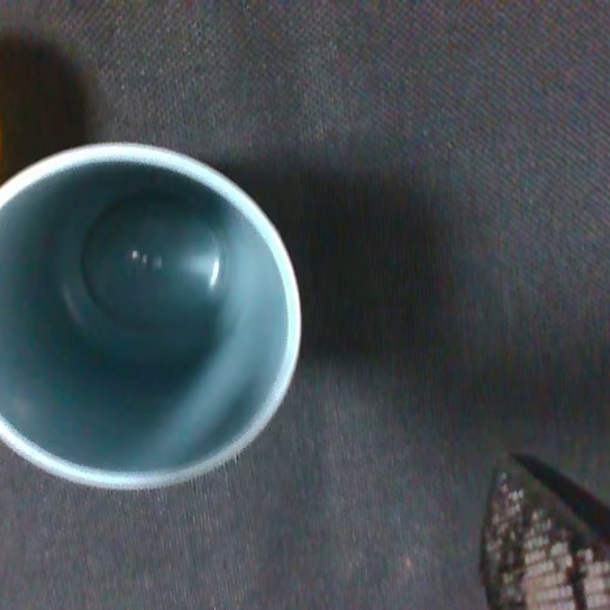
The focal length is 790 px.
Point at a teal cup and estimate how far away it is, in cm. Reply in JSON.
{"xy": [124, 303], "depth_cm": 26.9}
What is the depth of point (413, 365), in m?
0.277
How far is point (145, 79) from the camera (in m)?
0.255
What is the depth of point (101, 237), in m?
0.263
